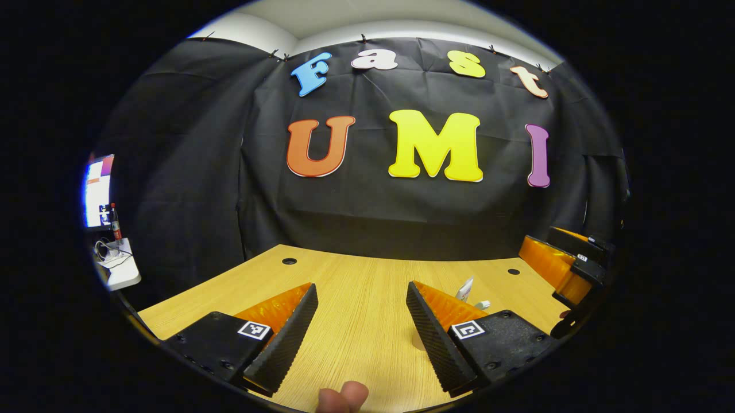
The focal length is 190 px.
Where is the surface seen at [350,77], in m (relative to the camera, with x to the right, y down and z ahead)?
(-0.064, -0.656, 0.604)

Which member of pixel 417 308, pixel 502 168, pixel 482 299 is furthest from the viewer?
pixel 502 168

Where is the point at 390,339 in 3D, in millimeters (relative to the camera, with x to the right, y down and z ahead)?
(45, 259, 245)

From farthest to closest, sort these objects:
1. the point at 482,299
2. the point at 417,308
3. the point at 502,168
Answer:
1. the point at 502,168
2. the point at 482,299
3. the point at 417,308

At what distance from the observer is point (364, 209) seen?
64.4 cm

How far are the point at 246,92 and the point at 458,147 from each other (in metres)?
0.972

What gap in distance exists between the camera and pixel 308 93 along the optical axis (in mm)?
650

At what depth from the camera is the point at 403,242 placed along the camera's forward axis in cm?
63.5

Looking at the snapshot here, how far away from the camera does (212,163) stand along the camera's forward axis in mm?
503

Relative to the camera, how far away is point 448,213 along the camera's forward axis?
589 millimetres

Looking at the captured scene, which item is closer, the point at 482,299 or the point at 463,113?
the point at 482,299

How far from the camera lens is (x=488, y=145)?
1.709 ft

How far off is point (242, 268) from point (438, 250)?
0.656 meters

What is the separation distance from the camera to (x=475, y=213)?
56.8cm

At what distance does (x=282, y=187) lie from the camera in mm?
677

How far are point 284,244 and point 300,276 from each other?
31.8 cm

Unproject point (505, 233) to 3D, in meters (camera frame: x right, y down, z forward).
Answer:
(0.547, 0.104, 0.562)

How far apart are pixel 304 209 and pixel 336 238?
180mm

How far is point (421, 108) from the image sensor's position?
0.564 meters

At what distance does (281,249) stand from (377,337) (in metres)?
0.503

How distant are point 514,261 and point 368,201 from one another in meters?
0.640

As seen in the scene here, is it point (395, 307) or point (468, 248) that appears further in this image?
point (468, 248)

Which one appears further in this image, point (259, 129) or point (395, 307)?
point (259, 129)
